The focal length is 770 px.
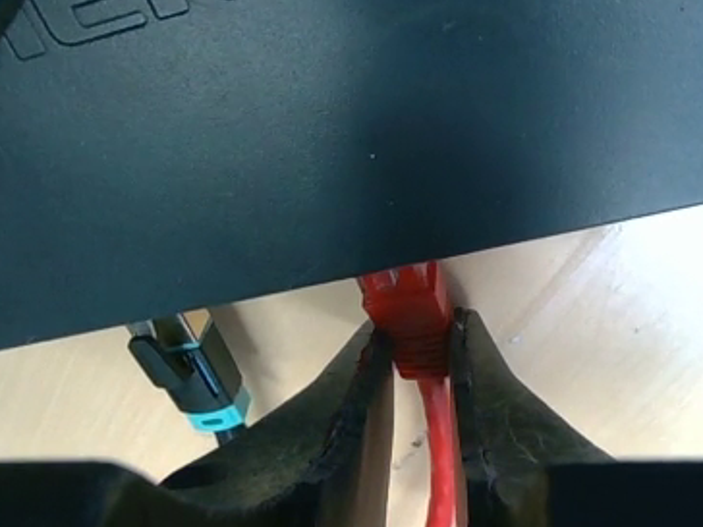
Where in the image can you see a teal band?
(219, 417)

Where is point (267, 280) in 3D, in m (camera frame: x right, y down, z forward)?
(-0.012, 0.003, 0.117)

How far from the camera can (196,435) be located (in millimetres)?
180

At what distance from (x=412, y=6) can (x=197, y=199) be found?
4.1 centimetres

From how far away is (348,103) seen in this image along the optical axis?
98 mm

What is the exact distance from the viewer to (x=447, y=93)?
96 mm

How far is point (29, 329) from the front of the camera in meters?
0.127

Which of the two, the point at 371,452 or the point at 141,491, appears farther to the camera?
the point at 371,452

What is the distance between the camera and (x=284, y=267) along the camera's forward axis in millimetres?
116

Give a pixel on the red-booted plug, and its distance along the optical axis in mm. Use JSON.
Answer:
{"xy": [408, 311], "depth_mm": 134}

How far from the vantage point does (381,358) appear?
0.399 ft

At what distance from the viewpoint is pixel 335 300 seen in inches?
6.05

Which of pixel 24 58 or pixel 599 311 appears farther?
pixel 599 311

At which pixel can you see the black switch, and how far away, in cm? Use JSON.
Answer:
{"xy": [466, 12], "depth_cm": 8.9}

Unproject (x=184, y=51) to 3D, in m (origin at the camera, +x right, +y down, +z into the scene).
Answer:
(-0.021, -0.026, 0.097)

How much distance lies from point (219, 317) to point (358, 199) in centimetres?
6.2

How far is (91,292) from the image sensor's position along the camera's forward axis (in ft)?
0.401

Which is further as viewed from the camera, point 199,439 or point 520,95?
point 199,439

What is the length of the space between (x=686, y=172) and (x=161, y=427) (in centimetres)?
12.9

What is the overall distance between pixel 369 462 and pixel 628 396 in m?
0.079
